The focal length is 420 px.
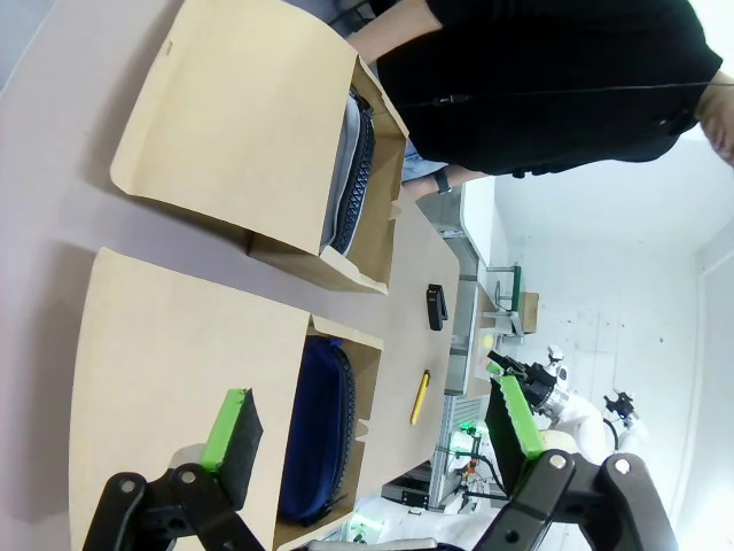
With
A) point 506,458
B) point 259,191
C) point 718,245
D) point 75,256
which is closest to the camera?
point 506,458

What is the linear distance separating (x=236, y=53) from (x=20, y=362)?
0.302 metres

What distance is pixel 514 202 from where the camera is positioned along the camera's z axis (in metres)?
3.261

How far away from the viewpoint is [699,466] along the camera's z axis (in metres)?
2.479

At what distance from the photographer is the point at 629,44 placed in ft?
1.547

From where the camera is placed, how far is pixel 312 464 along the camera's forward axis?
1.386 ft

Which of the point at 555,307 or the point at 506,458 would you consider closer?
the point at 506,458

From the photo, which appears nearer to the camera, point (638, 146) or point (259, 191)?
point (259, 191)

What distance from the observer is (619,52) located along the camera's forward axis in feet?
1.593

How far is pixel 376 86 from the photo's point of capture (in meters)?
0.462

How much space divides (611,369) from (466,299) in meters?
2.126

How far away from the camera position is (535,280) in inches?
144.28

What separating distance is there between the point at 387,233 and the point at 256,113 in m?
0.275

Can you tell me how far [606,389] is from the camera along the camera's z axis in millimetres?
3207

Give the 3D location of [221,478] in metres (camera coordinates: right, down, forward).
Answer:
(-0.037, 0.051, 0.095)

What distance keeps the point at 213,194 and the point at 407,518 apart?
956mm

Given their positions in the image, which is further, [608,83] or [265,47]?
[608,83]

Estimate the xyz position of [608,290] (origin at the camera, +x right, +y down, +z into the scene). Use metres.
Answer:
(2.217, 0.085, 3.381)

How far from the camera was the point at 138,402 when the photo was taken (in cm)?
23.9

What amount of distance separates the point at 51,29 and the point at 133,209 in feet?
0.528

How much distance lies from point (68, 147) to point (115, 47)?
91 millimetres

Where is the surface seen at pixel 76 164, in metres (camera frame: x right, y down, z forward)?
(-0.207, -0.083, 0.237)

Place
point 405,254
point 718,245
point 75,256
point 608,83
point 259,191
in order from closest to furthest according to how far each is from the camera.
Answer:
point 75,256, point 259,191, point 608,83, point 405,254, point 718,245
